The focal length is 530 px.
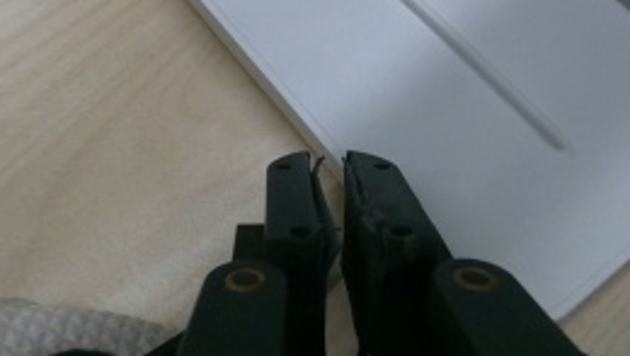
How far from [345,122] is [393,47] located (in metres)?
0.030

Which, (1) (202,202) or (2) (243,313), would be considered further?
(1) (202,202)

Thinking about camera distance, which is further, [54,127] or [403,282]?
[54,127]

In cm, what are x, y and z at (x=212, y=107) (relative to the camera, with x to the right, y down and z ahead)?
(-2.6, -1.8, 13.0)

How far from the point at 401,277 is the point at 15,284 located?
88 millimetres

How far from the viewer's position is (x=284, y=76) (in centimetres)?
11.8

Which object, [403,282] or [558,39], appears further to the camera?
[558,39]

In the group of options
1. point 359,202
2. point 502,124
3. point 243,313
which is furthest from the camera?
point 502,124

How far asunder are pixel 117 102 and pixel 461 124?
0.273 feet

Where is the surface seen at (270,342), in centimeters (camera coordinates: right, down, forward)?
(-0.5, 1.8, 5.7)

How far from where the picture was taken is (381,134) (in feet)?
0.319

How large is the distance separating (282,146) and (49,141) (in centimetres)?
5.7

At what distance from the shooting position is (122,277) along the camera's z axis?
4.50 inches

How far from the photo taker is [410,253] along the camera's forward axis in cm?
7.2

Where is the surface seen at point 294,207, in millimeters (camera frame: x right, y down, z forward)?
(-3, 4, 83)

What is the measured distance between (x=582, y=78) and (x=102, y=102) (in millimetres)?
113

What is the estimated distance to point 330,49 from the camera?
0.120 m

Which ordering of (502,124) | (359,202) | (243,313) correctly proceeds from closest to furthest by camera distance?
(243,313), (359,202), (502,124)

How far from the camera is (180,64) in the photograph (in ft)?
0.440

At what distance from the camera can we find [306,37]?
12.2 centimetres

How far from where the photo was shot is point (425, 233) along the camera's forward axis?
0.075 m

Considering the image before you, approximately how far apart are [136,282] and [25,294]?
2.4 centimetres

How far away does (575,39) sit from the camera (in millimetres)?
121
